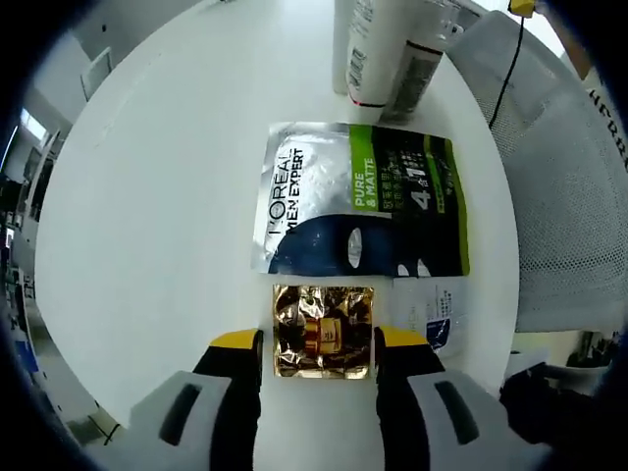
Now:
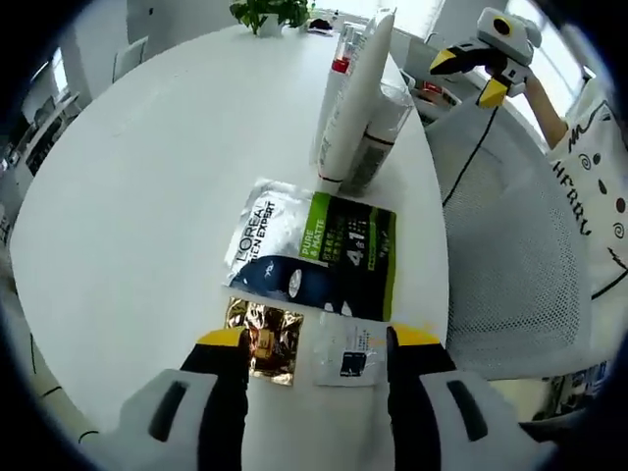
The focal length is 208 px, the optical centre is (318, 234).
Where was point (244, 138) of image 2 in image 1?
[242, 88]
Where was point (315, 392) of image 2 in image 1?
hidden
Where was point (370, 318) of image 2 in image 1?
[449, 274]
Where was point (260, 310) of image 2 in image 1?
[316, 294]
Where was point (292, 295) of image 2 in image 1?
[355, 265]
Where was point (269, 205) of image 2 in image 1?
[296, 153]
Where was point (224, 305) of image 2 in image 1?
[267, 298]
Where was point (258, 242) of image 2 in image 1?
[293, 204]
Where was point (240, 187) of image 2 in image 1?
[252, 141]
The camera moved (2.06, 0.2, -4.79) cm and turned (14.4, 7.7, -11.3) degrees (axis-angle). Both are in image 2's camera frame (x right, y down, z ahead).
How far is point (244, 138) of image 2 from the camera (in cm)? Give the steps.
Match in image 1: (242, 88)
Lens distortion: too large to triangulate
Estimated depth ≈ 24.1 cm
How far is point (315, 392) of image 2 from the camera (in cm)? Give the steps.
Match in image 1: hidden, so can't triangulate
Estimated depth ≈ 13.6 cm
